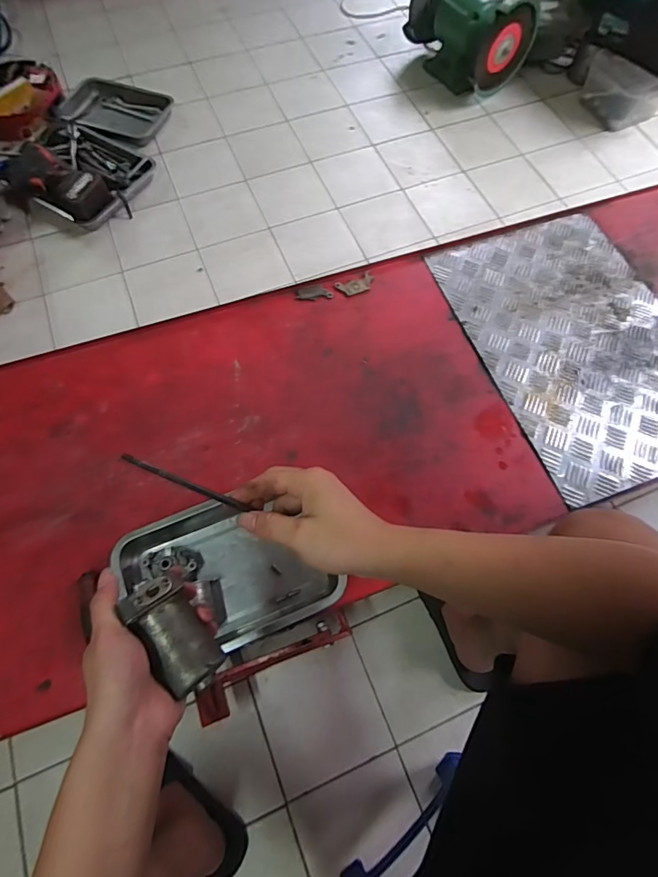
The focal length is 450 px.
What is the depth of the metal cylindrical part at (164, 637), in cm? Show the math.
Endpoints: (139, 585), (200, 686)
True size ≈ 9.8 cm
Apparent size = √((200 − 139)² + (686 − 585)²) = 118 px
Distance from the camera = focal length × true size ÷ apparent size = 450 × 9.8 ÷ 118 = 37.4 cm
